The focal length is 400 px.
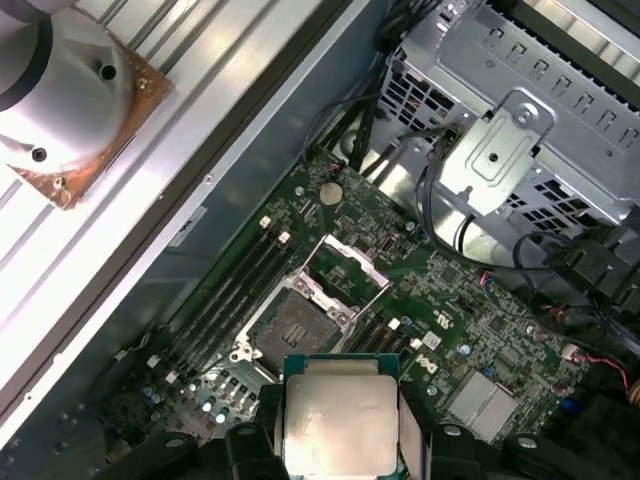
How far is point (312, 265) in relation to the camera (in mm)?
344

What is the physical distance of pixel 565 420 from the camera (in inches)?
12.69

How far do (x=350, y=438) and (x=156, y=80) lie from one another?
0.354 m

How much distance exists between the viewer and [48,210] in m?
0.371

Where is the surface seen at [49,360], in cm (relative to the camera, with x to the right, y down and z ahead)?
(-13.1, 5.7, 19.1)

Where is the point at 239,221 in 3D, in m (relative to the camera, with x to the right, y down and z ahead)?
(-0.064, -0.019, 0.325)

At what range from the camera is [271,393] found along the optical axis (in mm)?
142

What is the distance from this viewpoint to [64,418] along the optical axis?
26.6cm

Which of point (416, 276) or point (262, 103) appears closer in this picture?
point (262, 103)

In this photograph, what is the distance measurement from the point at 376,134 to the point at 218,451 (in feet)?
1.048

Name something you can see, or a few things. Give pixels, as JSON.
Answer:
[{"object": "cpu cover", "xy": [360, 261]}]

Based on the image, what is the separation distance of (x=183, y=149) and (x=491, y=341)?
327 mm

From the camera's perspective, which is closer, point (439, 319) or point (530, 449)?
point (530, 449)

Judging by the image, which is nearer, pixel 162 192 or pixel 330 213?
pixel 162 192

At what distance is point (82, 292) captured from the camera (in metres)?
0.192

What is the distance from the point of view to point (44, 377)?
0.628ft

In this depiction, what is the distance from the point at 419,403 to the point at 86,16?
409 mm

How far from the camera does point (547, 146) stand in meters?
0.267
